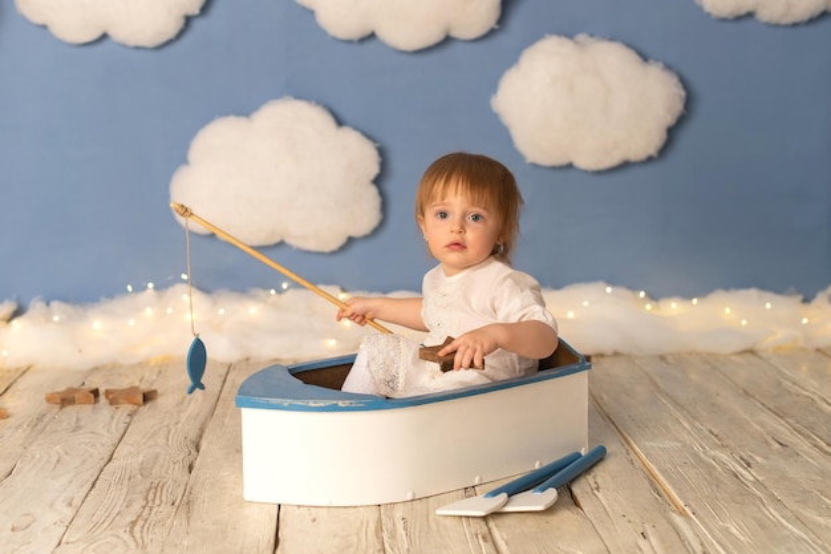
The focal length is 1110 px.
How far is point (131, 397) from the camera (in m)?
2.03
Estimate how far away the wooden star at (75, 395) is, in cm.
202.7
